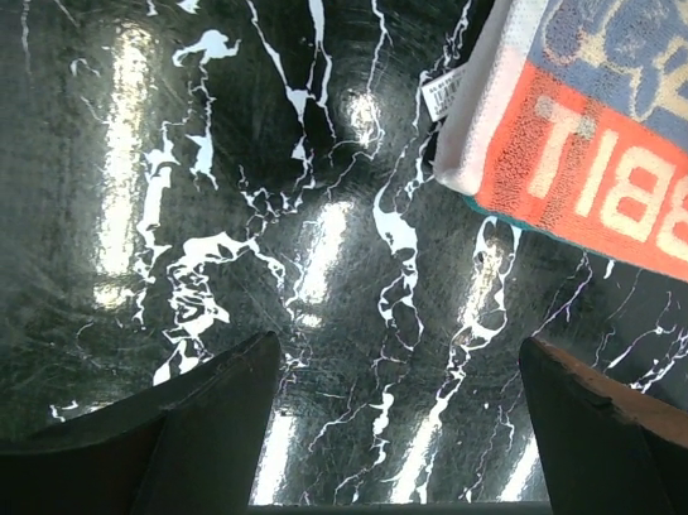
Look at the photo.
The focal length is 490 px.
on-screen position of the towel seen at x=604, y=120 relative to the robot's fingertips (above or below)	above
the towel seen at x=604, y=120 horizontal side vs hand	right
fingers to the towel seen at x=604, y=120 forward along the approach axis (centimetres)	11.7
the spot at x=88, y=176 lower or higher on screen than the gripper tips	higher
